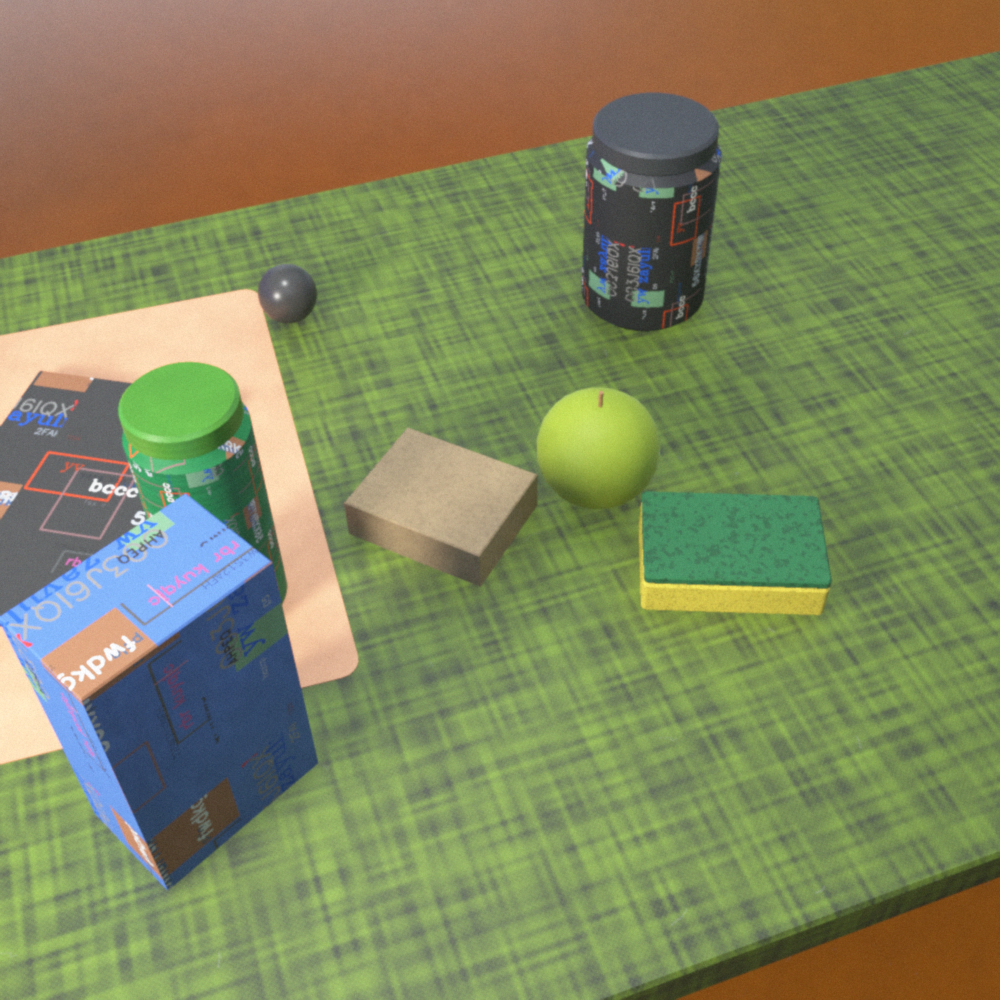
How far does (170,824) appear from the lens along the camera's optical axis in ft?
1.789

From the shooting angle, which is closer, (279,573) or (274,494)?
(279,573)

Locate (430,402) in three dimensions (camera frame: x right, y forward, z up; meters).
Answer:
(-0.044, 0.798, 0.062)

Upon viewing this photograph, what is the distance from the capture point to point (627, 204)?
0.769 m

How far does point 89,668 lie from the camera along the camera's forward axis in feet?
1.542

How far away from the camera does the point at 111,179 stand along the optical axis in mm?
2422

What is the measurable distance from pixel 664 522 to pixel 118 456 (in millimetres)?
329

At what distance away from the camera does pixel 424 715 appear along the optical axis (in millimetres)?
635

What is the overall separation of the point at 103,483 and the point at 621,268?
13.69 inches

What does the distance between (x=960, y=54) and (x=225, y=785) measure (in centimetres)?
264.9

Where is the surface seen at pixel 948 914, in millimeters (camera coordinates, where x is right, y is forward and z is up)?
(492, 1373, -455)

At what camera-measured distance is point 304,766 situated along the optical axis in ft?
1.991

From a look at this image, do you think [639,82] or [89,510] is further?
[639,82]

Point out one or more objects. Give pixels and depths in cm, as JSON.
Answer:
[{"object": "jar", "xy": [649, 210], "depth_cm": 76.7}, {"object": "sponge", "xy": [733, 553], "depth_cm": 66.8}]

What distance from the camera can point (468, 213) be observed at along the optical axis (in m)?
0.943

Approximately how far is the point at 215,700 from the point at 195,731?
0.016 m

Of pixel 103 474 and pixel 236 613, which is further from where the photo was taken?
pixel 103 474

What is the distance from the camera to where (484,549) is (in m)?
0.677
